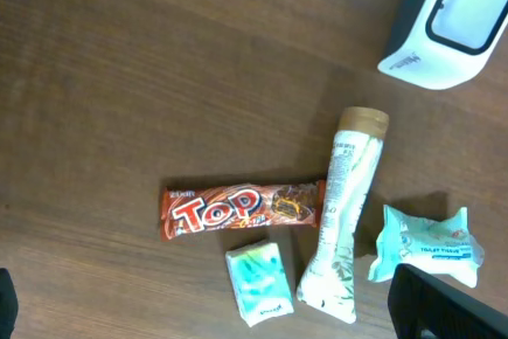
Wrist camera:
Looking down from my wrist, is the teal packet at x=255, y=262 off to my left? -> Nope
Looking at the image, how far left or right of the fingertips is the red snack packet at x=239, y=206? (Unit: cm) -> 3.5 right
How far forward must the end effector still travel before its fingertips draw level with the tube at x=327, y=282? (Unit: cm) -> 21.6
How far must you still advance to be level with the red snack packet at x=239, y=206? (Unit: cm) -> 25.7
